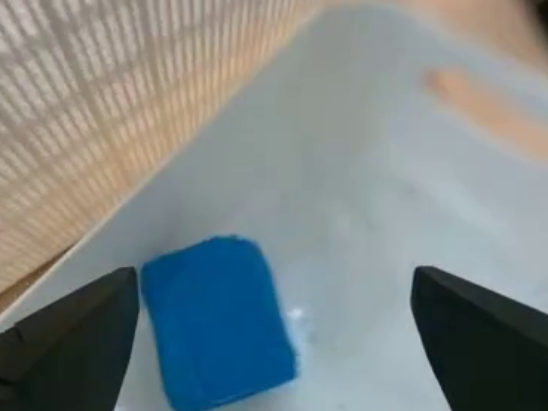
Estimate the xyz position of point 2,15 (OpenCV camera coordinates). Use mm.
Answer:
(-59, -42, 99)

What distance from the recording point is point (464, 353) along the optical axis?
0.295 ft

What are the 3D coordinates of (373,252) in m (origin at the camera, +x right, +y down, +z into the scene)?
(0.046, 0.022, 0.229)

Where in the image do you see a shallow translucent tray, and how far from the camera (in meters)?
[468, 227], 0.237 meters

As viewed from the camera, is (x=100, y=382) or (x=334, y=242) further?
(x=334, y=242)

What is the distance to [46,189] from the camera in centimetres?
16.6

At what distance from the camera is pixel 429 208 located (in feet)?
0.785

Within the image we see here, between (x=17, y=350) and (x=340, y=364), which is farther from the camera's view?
(x=340, y=364)

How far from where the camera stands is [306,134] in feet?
0.822

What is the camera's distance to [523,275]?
23.0 cm

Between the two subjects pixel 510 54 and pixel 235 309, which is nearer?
pixel 235 309

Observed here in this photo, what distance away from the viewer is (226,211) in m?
0.232

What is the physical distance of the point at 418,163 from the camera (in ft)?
0.813

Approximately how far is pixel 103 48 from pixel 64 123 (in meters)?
0.029

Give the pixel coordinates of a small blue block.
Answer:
(219, 325)

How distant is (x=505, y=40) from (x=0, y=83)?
0.873 feet

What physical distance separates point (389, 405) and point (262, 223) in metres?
0.096

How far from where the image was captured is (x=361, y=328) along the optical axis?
21.5cm

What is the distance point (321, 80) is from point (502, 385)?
20.7 cm
